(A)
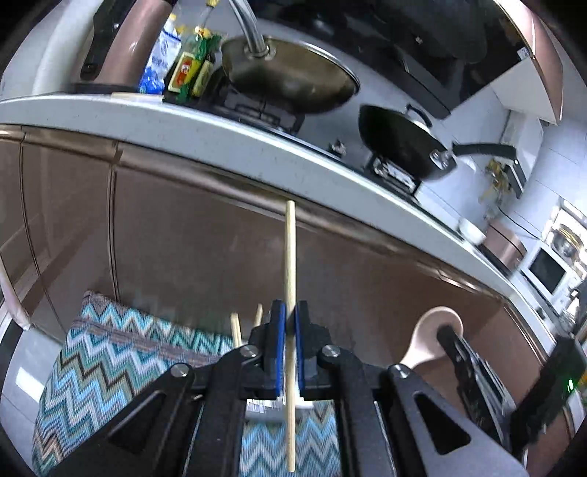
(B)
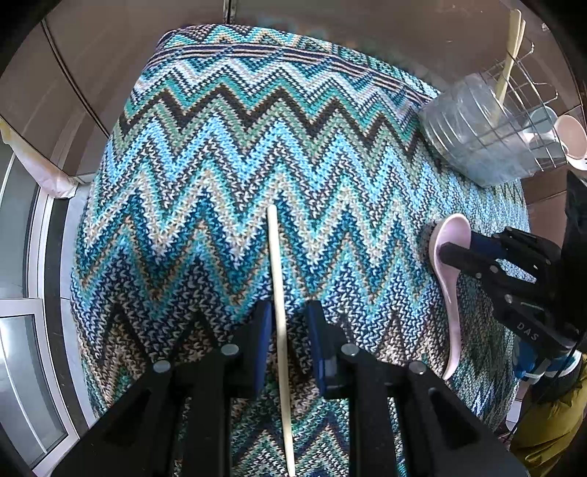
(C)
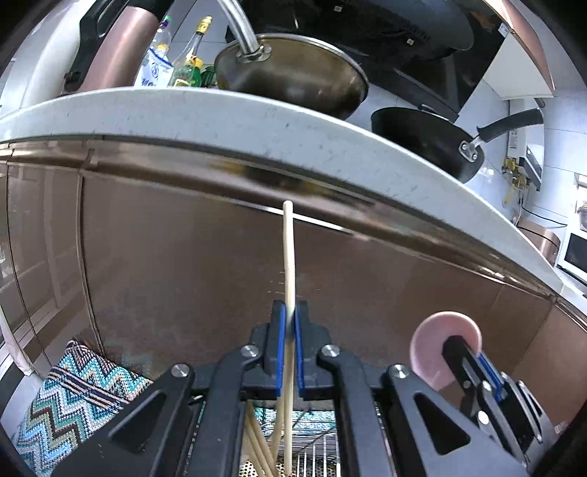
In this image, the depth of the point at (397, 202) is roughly 170 millimetres.
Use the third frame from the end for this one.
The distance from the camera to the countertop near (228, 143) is 207 millimetres.
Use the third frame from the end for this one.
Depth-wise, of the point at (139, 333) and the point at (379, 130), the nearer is the point at (139, 333).
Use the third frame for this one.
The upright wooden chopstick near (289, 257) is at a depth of 125 millimetres.
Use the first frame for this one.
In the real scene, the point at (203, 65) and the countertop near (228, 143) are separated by 540 millimetres, point to point.
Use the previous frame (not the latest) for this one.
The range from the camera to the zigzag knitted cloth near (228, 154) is 125 millimetres.
